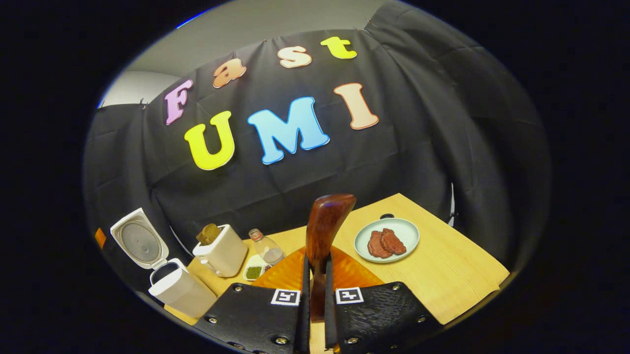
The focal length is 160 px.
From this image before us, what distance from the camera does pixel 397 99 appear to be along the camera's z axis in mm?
622

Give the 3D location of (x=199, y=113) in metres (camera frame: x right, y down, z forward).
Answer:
(-0.660, -0.427, 0.634)

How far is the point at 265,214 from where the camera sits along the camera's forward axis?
0.76 metres

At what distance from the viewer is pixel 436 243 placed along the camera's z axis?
0.29m

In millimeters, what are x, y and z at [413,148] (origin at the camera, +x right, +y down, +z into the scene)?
(491, -179, 668)

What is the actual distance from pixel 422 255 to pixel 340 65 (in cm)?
99.0

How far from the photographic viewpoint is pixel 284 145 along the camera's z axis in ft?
2.29

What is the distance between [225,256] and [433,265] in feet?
2.03

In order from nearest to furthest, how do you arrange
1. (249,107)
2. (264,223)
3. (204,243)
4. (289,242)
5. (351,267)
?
(351,267) < (204,243) < (289,242) < (249,107) < (264,223)

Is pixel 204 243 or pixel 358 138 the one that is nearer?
pixel 204 243

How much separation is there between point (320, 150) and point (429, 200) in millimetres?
653

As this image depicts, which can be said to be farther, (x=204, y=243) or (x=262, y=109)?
(x=262, y=109)

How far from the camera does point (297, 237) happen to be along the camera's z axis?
0.59 meters

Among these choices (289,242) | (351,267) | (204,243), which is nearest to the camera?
(351,267)

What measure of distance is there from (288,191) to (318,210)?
0.66 m

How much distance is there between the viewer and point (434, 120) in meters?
0.53

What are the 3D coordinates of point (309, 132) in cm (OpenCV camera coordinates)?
(-2.6, -24.7, 69.4)

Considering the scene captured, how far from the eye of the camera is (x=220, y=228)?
513 mm

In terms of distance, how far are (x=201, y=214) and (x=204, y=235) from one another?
44.1cm

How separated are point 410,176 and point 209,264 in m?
0.97

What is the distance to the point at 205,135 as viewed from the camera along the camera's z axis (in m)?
0.67

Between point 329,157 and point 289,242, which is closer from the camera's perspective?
point 289,242

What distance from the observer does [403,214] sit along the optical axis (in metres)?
0.49
